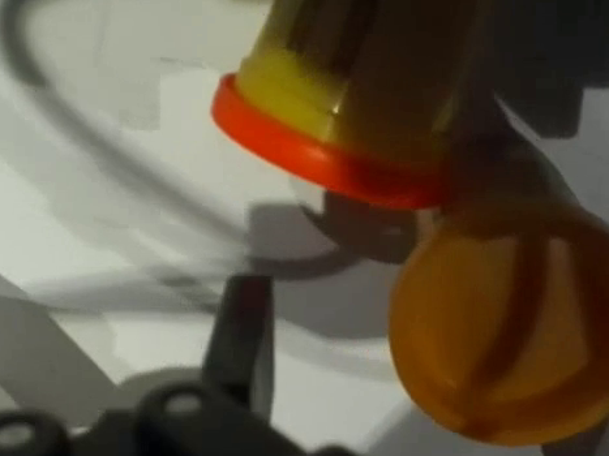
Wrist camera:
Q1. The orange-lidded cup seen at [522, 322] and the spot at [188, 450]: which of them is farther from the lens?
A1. orange-lidded cup seen at [522, 322]

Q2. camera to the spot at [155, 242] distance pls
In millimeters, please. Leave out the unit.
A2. 245

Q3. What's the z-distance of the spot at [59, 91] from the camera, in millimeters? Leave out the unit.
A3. 228

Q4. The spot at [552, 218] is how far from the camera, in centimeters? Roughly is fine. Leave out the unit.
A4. 18

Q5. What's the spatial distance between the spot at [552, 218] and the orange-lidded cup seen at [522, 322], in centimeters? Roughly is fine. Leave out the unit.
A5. 2

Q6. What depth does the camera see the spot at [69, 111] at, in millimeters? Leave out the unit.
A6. 230

